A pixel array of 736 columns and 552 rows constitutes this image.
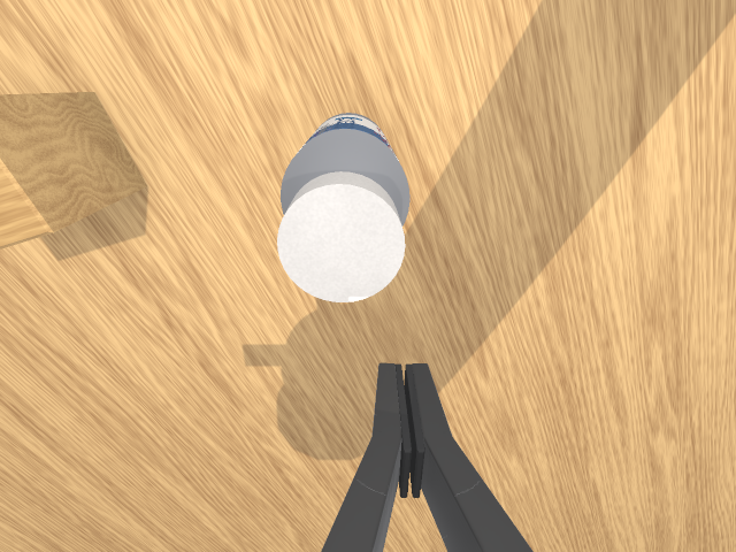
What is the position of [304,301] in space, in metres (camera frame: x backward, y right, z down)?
(-0.243, -0.041, 0.017)

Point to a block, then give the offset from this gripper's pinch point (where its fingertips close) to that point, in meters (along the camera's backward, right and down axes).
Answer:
(58, 163), offset (-0.047, -0.135, -0.076)

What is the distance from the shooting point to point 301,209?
8.4cm

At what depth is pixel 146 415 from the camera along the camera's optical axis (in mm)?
284

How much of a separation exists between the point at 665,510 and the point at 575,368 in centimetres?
22.1

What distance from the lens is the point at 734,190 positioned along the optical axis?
21.7 centimetres

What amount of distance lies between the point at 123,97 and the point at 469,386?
0.277 m

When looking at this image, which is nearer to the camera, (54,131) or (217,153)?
(54,131)

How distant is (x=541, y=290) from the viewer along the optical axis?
0.244 metres

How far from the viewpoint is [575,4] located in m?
0.174

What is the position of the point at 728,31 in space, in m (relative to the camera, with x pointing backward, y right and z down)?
(-0.181, 0.173, -0.118)

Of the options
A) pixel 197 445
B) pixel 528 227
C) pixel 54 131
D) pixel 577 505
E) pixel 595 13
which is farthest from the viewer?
pixel 577 505

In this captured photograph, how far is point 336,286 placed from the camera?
0.093 meters

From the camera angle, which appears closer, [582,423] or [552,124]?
[552,124]

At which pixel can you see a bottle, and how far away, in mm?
(344, 212), 84 mm

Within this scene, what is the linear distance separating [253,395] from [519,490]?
0.828ft

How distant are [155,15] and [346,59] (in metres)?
0.088

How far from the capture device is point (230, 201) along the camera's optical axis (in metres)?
0.212

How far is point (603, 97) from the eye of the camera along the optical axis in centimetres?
19.2
